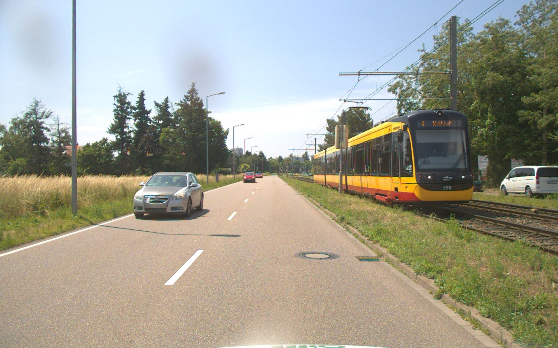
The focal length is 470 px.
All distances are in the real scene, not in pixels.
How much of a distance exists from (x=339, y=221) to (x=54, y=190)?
9.60 metres

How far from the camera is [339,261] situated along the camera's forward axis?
27.2 feet

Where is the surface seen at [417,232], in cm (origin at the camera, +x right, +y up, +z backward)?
(282, -123, -987)

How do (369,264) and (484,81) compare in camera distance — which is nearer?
(369,264)

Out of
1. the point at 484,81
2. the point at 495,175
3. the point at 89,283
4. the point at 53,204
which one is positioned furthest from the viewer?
the point at 495,175

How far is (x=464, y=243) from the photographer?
27.4 feet

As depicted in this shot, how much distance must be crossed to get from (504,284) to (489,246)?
1847 mm

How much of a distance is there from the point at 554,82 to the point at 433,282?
3513cm

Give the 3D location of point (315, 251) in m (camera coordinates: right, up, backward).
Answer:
(0.64, -1.53, -9.34)

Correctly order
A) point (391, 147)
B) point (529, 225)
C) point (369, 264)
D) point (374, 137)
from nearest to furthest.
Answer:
point (369, 264) → point (529, 225) → point (391, 147) → point (374, 137)

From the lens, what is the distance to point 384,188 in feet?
62.0

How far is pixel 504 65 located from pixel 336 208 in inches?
1074

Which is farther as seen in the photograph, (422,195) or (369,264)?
(422,195)

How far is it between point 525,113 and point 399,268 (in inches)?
1172

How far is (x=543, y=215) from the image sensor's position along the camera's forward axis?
14.9 meters

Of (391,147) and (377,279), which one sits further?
(391,147)

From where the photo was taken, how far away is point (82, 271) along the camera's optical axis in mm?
7333

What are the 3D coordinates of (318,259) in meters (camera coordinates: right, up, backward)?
(0.64, -1.54, -8.57)

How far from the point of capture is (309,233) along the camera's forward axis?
12196 millimetres

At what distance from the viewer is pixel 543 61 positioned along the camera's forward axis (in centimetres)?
3414

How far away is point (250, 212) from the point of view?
60.1 ft

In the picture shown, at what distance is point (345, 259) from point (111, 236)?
592 centimetres

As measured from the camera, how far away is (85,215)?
14.5 metres
